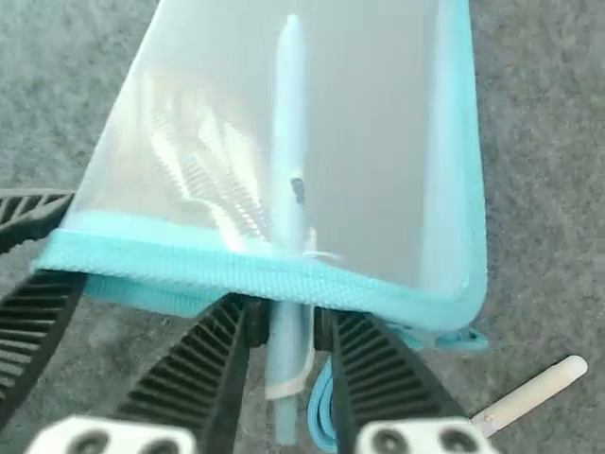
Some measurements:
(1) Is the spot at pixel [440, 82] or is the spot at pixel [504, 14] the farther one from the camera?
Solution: That would be the spot at pixel [504, 14].
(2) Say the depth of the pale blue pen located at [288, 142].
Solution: It's roughly 16.0 cm from the lens.
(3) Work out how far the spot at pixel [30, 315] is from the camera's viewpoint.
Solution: Roughly 11.8 cm from the viewpoint.
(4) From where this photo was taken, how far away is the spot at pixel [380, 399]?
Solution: That's 8.5 cm.
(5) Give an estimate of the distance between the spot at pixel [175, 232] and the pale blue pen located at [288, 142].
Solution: The distance is about 5.7 cm.
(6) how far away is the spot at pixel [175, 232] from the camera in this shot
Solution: I'd say 12.5 cm.
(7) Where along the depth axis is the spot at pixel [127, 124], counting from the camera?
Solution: 15.2 cm.
